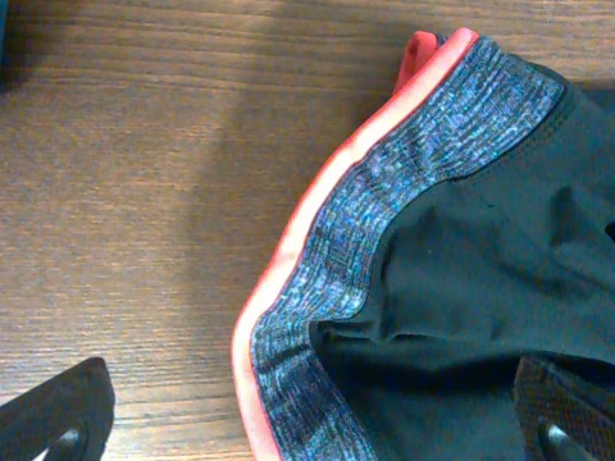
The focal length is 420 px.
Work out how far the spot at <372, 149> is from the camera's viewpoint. ~5.9 inches.
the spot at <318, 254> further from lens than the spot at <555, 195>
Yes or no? No.
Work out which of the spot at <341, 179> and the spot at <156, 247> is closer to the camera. The spot at <341, 179>.
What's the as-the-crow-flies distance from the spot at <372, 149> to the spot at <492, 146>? ~1.7 inches.
